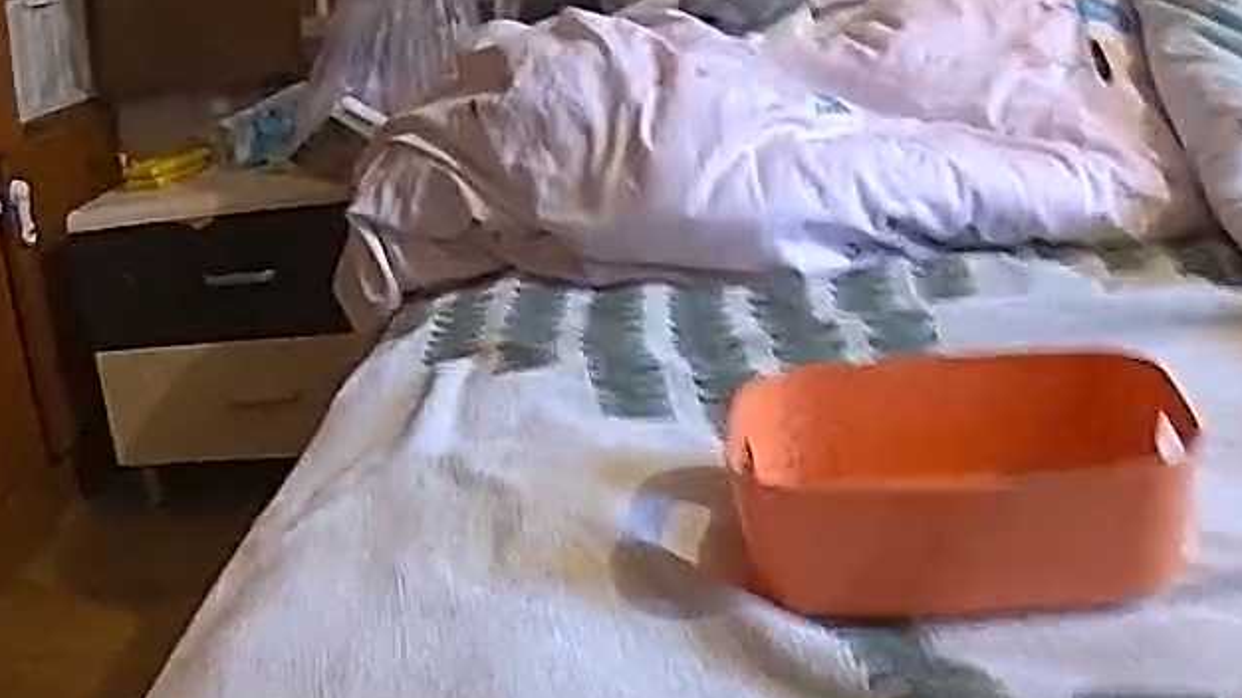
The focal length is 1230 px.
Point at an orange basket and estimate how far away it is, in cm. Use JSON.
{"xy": [1092, 524], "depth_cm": 46.7}
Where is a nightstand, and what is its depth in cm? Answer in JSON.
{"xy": [221, 336], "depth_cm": 150.9}
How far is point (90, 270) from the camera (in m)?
1.48
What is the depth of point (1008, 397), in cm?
58.6
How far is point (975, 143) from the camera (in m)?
0.95
